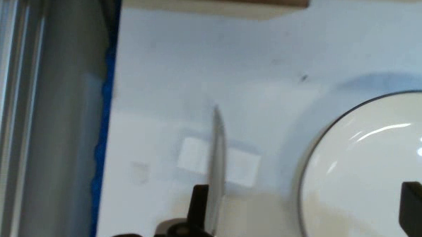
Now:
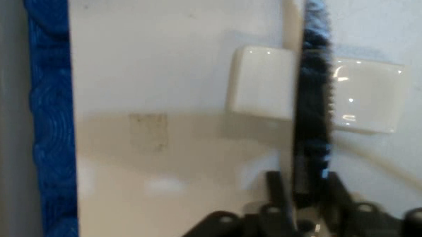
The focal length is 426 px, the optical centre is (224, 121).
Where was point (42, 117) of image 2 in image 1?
[99, 163]
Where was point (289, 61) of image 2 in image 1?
[208, 146]
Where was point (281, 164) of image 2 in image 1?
hidden
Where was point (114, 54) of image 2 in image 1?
[129, 132]
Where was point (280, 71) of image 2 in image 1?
[202, 149]
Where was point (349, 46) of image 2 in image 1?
[240, 141]
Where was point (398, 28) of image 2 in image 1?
[264, 135]
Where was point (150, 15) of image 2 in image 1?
[148, 115]
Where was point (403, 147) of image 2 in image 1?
[262, 197]
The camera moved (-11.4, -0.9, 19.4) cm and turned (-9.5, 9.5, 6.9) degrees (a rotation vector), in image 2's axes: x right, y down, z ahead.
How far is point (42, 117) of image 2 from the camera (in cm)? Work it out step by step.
Same point in image 1: (99, 163)
Lens distortion: small
Corrected for the turn = (99, 163) rotated by (9.5, -9.5, -6.9) degrees = (21, 113)
Shift in x = 21 − 42 = -21 px
Pixels from centre = 21 − 224 = -203 px
Depth = (focal length × move right − pixels from centre × move ahead) / shift = (426 × (-11.4) − (-203) × 19.4) / (-21) = (-4856.4 − (-3938.2)) / (-21) = -918.2 / (-21) = 43.7 cm
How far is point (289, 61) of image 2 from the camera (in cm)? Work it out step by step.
Same point in image 1: (208, 146)
Lens distortion: small
Corrected for the turn = (208, 146) rotated by (9.5, -9.5, -6.9) degrees = (135, 81)
Shift in x = 135 − 289 = -154 px
Pixels from centre = 135 − 224 = -89 px
Depth = (focal length × move right − pixels from centre × move ahead) / shift = (426 × (-11.4) − (-89) × 19.4) / (-154) = (-4856.4 − (-1726.6)) / (-154) = -3129.8 / (-154) = 20.3 cm
